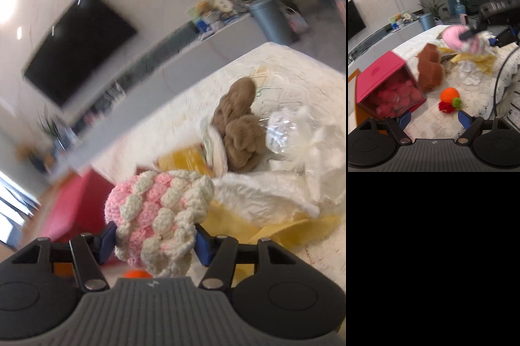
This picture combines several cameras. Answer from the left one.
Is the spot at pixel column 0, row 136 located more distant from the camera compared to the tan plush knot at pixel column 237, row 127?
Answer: Yes
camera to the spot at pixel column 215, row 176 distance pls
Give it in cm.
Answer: ~25.2 centimeters
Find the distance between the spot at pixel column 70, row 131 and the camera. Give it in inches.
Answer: ~86.0 inches
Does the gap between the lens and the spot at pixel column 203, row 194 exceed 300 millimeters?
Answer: No
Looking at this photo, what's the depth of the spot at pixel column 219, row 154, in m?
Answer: ~0.252 meters
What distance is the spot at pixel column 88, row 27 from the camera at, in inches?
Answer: ~51.8 inches
